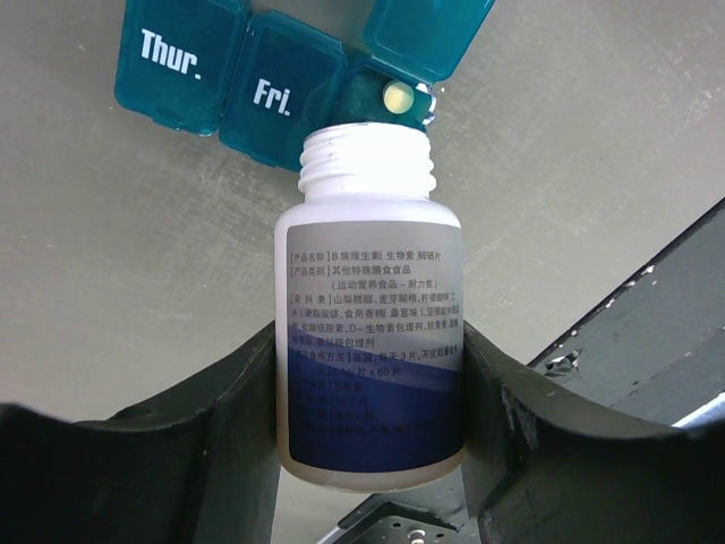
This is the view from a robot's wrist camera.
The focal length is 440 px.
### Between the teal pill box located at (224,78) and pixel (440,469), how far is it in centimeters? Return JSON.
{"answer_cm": 11.6}

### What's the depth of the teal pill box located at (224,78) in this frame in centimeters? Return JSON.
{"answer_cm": 12.2}

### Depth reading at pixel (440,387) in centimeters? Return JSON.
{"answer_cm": 10.3}

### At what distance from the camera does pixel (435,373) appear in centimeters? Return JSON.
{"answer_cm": 10.2}

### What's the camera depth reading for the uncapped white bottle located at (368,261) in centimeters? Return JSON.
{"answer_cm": 9.8}

